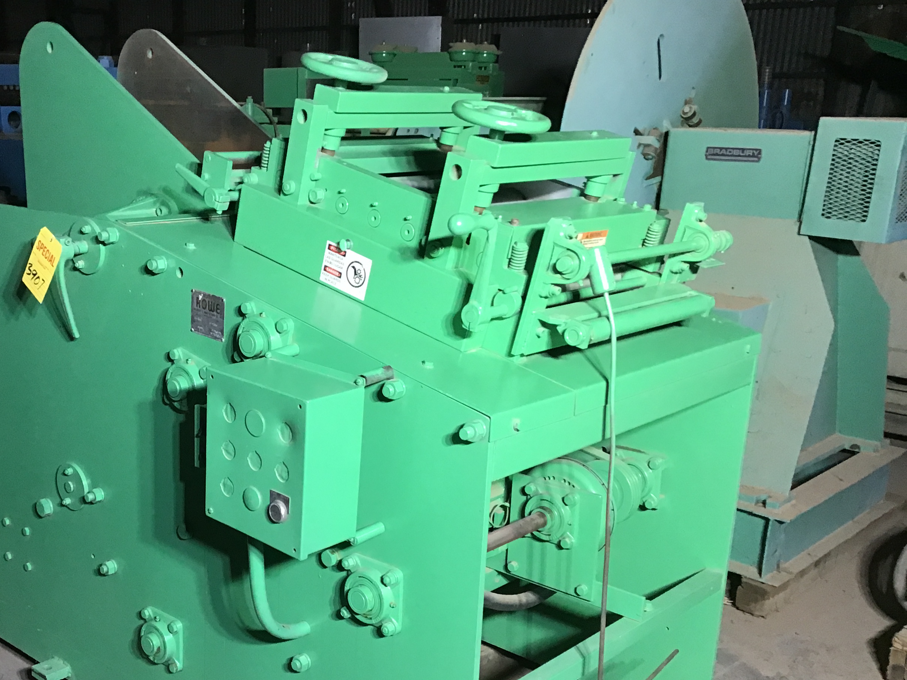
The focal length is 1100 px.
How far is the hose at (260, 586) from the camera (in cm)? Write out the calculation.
Edge pixels: (248, 541), (304, 635)
Physical size ≈ 18.2 cm
Size in pixels = √((304 − 248)² + (635 − 541)²) = 109 px
Distance from the camera = focal length × physical size / size in pixels = 1100 × 18.2 / 109 = 183.7 cm
